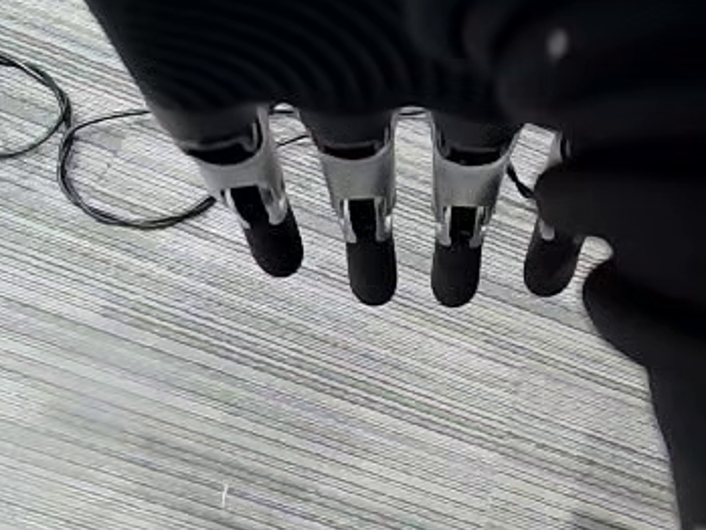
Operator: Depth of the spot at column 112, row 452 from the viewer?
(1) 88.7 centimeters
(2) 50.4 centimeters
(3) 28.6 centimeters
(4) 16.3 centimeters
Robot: 2
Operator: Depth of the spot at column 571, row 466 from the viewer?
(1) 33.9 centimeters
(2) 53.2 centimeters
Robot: 2
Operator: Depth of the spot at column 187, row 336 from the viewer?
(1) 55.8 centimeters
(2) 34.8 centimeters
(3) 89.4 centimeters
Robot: 1
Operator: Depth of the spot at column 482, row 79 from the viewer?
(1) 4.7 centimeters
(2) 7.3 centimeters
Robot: 2
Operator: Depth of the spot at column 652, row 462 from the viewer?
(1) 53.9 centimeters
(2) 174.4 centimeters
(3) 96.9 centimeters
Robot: 1
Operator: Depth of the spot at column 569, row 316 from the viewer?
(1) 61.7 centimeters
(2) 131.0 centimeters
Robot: 1
